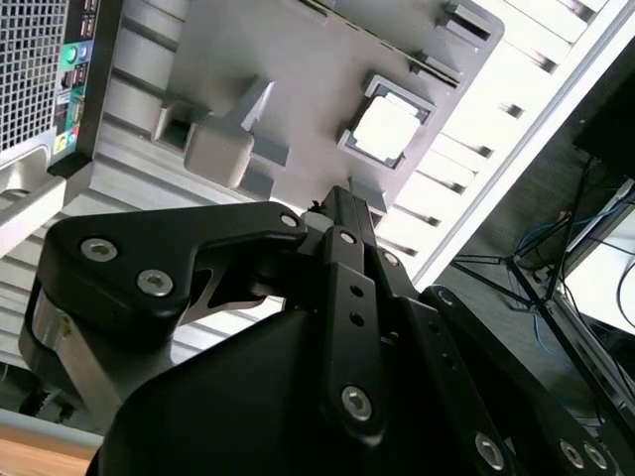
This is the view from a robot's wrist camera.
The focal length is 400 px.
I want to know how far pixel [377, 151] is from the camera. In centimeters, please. 32.5 cm.
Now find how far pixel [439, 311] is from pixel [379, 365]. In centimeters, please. 4.4 cm.
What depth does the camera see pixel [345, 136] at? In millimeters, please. 321 mm.
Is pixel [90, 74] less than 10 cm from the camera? No.
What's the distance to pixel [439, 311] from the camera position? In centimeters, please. 11.1 cm.
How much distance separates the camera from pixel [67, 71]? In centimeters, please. 27.3 cm.
